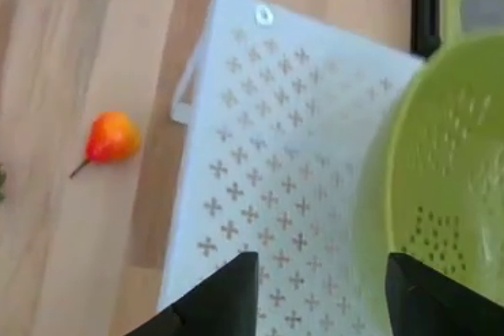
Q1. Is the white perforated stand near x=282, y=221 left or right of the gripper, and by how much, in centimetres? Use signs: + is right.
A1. -1.1

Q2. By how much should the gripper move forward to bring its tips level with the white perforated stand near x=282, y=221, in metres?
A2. 0.076

